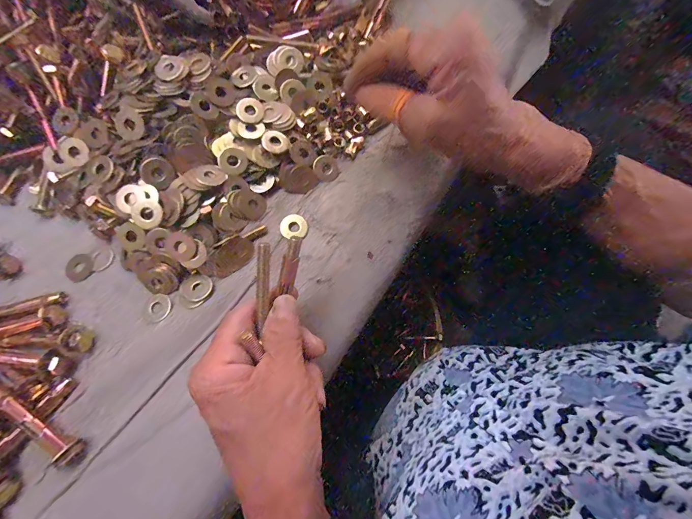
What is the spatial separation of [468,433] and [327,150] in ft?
0.778

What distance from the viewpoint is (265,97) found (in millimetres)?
265

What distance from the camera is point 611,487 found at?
0.500 ft

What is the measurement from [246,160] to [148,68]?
9.5cm

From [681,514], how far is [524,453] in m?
0.071

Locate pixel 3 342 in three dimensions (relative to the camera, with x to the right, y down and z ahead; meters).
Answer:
(-0.226, 0.055, 0.218)

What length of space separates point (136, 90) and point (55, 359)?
193 mm

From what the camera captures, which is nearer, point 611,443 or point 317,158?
point 611,443

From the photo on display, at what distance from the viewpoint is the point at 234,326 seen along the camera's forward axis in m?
0.192

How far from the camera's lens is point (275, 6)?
0.278 metres

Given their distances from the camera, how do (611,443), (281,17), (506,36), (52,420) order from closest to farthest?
1. (611,443)
2. (52,420)
3. (281,17)
4. (506,36)

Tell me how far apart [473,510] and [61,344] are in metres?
0.282

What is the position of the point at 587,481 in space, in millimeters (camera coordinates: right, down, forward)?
(115, 106, 157)

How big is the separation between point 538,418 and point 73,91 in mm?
406

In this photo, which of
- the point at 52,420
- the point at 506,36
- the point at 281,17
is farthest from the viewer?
the point at 506,36

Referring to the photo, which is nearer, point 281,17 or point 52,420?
point 52,420

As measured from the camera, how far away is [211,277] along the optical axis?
0.244 meters

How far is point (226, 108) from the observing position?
0.834 ft

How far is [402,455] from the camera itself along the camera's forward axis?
281 millimetres

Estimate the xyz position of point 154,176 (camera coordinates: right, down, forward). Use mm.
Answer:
(-136, -59, 234)

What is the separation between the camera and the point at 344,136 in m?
0.276

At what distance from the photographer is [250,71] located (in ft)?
0.876

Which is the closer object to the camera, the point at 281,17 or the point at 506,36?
the point at 281,17
